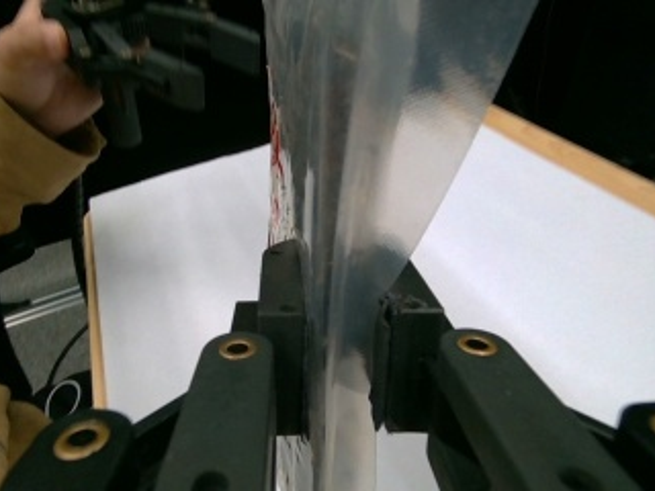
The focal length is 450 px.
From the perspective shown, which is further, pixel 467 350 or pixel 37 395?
pixel 37 395

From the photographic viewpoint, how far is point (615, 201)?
455 mm

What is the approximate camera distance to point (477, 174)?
51.0 centimetres

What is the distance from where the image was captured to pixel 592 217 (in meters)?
0.44

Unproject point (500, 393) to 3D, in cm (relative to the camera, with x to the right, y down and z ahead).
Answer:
(2.4, 2.1, 6.3)

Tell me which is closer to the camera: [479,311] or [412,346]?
[412,346]

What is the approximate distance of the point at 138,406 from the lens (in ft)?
1.05

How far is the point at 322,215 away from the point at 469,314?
0.31 meters

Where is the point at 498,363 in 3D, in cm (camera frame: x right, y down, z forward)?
(2.6, 1.8, 7.1)

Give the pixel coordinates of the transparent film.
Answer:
(371, 154)

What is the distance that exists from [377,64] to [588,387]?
324 mm

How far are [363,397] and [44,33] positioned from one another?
0.957 feet

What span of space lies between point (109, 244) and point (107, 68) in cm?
27.1

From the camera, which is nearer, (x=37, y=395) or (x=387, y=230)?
(x=387, y=230)

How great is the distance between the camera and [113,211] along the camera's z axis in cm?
51.1

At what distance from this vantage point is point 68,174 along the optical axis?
1.177 ft

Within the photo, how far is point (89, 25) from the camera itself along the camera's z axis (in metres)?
0.26

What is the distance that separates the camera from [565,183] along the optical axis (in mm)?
484
